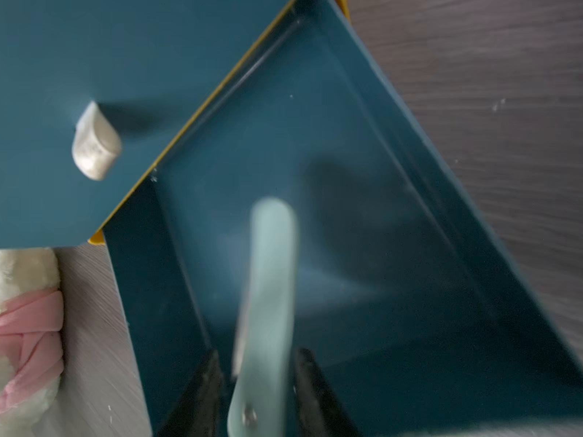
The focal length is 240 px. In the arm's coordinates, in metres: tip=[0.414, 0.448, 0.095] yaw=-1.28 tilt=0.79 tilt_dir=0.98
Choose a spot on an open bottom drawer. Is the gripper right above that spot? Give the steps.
Open bottom drawer: pixel (418, 226)
Going straight down, the gripper lands at: (265, 359)
Error right in the picture: about 0.052 m
Error up in the picture: about 0.051 m
Picture right, in the arm's axes = (cos(yaw), sin(yaw)) = (cos(-1.28), sin(-1.28)) = (0.287, -0.958)
Picture up, in the arm's axes = (-sin(yaw), cos(yaw)) = (0.958, 0.287)
Move = error right * picture right + error up * picture up = 0.052 * (0.287, -0.958) + 0.051 * (0.958, 0.287) = (0.064, -0.035) m
Target = tip + move = (0.414, 0.448) + (0.064, -0.035) = (0.478, 0.413) m
Distance to move = sqrt(0.064^2 + (-0.035)^2) = 0.073 m
Lined up (within 0.02 m)? 0.073 >= 0.02, so no
